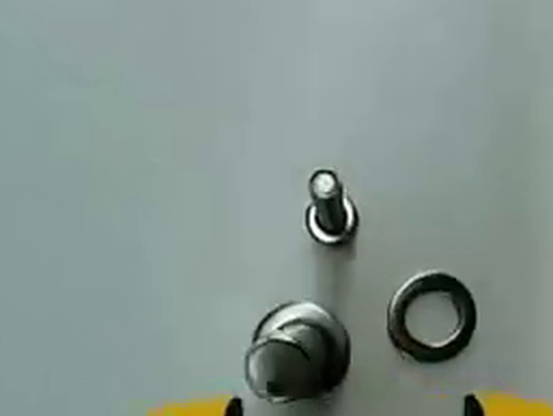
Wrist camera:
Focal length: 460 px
(1) For my lab report, what is the width of the washer at <427, 283>? Answer in inches. Format: JSON
Solution: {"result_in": 1.4}
(2) What's the depth of the washer at <427, 283> in this frame? Answer in inches. Format: JSON
Solution: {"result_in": 7.1}
